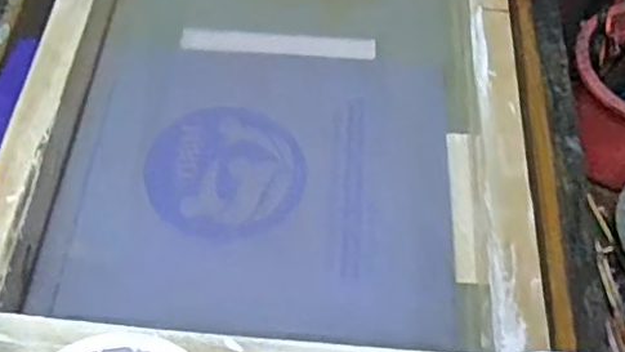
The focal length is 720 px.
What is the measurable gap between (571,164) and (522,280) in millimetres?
141

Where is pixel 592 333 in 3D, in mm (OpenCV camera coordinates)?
(183, 104, 477)

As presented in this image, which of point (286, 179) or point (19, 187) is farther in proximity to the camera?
point (286, 179)

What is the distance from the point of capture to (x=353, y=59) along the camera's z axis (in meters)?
0.602

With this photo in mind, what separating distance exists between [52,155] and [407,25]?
311mm

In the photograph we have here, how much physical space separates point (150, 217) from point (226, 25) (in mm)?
196

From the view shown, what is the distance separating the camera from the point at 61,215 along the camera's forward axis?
495mm

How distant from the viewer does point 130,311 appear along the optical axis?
45.8cm

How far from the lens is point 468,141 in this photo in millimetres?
553

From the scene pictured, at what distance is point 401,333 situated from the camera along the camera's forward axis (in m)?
0.467

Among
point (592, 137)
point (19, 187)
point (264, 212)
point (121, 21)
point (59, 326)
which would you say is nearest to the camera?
point (59, 326)

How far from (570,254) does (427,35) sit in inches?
8.66

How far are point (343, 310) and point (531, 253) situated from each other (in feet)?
0.412

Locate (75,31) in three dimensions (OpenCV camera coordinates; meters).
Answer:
(-0.183, -0.111, 0.556)

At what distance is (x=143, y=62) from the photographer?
22.91 inches

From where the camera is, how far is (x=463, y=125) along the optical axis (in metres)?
0.564

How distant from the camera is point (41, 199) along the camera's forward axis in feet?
1.633

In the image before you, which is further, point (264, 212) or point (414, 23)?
point (414, 23)

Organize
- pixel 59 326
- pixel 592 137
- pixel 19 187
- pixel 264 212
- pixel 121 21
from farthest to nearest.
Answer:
1. pixel 592 137
2. pixel 121 21
3. pixel 264 212
4. pixel 19 187
5. pixel 59 326

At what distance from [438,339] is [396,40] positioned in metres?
0.266

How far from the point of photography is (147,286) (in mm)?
472

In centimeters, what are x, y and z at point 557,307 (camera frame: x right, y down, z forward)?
(16.4, 8.9, 48.8)

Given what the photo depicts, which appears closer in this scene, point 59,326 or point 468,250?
point 59,326
